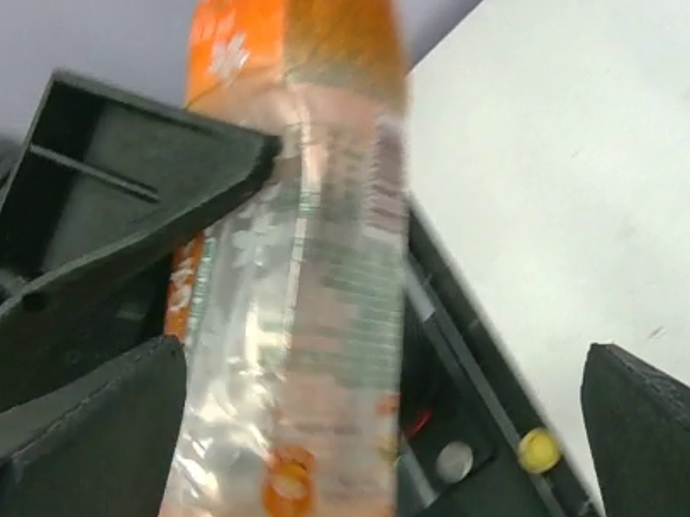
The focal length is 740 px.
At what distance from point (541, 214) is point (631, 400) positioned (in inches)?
20.52

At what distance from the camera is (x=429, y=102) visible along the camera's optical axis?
0.723m

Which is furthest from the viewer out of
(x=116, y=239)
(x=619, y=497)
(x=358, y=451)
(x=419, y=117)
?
(x=419, y=117)

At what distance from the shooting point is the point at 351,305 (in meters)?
0.176

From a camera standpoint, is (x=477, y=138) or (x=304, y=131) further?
(x=477, y=138)

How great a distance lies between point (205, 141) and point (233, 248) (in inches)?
1.13

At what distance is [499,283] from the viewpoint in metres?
0.626

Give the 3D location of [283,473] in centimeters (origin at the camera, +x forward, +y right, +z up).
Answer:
(16.3, -1.3, -4.7)

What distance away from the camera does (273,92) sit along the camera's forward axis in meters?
0.181

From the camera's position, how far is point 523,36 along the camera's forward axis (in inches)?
26.45

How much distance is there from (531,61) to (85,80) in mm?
527

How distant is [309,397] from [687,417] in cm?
9.1

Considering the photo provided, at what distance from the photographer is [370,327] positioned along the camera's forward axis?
0.583 ft

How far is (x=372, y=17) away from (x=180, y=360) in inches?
3.91

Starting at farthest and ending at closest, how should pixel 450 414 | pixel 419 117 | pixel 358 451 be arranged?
pixel 419 117, pixel 450 414, pixel 358 451

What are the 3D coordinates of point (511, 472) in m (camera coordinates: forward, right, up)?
(0.578, 0.133, -0.170)

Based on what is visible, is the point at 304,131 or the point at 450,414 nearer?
the point at 304,131

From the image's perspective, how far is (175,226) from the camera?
188mm

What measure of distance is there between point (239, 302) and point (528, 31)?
0.574m

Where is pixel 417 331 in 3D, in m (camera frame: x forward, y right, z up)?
(0.637, 0.064, -0.063)

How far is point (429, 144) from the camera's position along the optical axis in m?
0.710

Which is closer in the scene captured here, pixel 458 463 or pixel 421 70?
pixel 458 463

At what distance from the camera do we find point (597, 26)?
2.051 ft
